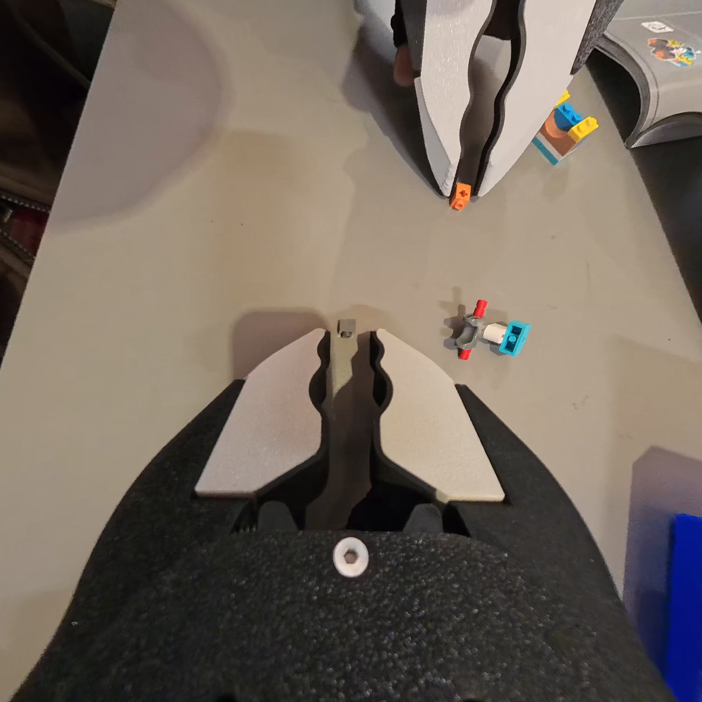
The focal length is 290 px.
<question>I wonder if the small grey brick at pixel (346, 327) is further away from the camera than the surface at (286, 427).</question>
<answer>Yes</answer>
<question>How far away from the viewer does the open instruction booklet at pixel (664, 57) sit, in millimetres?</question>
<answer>183 mm</answer>
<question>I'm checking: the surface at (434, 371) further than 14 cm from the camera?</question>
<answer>No</answer>
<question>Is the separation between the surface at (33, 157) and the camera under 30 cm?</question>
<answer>Yes</answer>
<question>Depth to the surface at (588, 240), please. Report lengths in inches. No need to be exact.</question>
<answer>7 in</answer>
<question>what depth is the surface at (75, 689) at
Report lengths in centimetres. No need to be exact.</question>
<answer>4 cm</answer>
